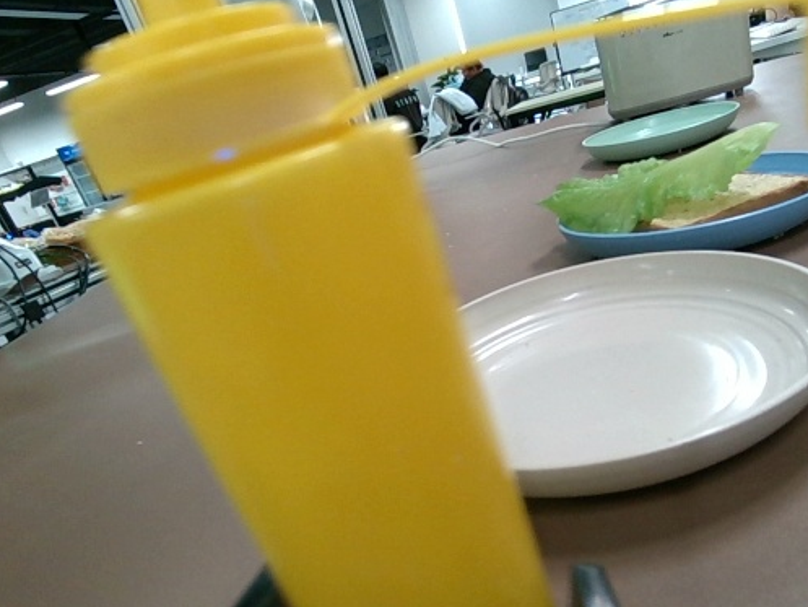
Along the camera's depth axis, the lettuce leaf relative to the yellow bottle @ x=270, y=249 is farther.
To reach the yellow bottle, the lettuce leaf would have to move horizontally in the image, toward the left.
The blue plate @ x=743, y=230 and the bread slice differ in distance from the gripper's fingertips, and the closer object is the blue plate.
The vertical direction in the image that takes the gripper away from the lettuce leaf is down.
